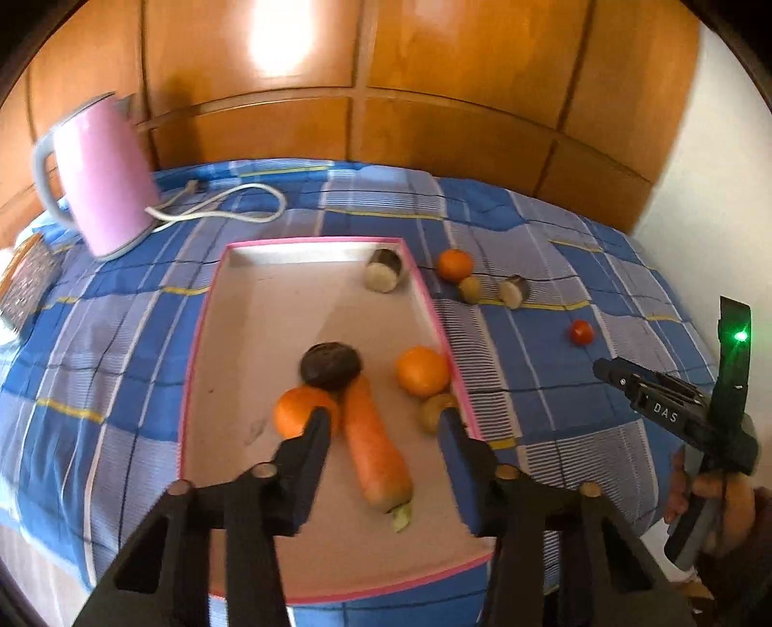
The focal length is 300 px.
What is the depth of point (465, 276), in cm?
29.6
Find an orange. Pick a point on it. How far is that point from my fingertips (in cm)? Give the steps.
Where the fingertips would meet: pixel (382, 413), depth ≈ 13.1 cm
Orange: pixel (422, 371), depth ≈ 20.1 cm
Ahead = object depth - fingertip depth = 20.1 - 13.1 = 7.0 cm
Right of the fingertips ≈ 2.7 cm
Down from the fingertips ≈ -1.1 cm
Total distance = √(ahead² + right² + down²) = √(7.0² + 2.7² + (-1.1)²) = 7.6 cm
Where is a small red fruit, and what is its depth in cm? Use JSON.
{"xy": [583, 333], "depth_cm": 26.8}
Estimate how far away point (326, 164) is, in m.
0.435
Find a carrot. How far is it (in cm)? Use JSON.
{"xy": [381, 469], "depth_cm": 15.4}
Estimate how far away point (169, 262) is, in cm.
28.1
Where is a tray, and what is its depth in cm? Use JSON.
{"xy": [280, 297], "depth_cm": 26.2}
